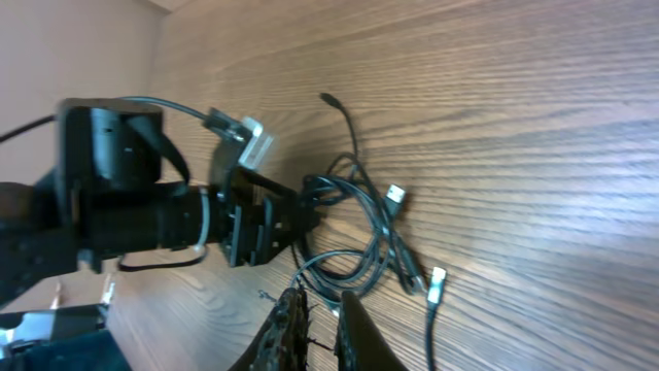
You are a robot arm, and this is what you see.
> Need depth of the surface at [128, 131] from the camera. Report lengths in millimeters.
235
> Need depth of the surface at [144, 153] from the camera. Report lengths in millimeters.
248
> Need depth of the surface at [594, 312] from the camera. Report lengths in millimeters.
206
> Need depth of the surface at [327, 31] from the camera. Report lengths in millimeters.
411
> Need depth of the surface at [456, 162] from the camera. Report lengths in millimeters.
279
> Need depth of the surface at [133, 208] from the camera. Report lengths in millimeters.
265
> I need to know if the surface at [330, 293] is closer than 200 mm to the camera. Reply YES or NO.
NO
> What is the direct line distance between the surface at [330, 293] and the surface at [144, 153] in millimeters?
220
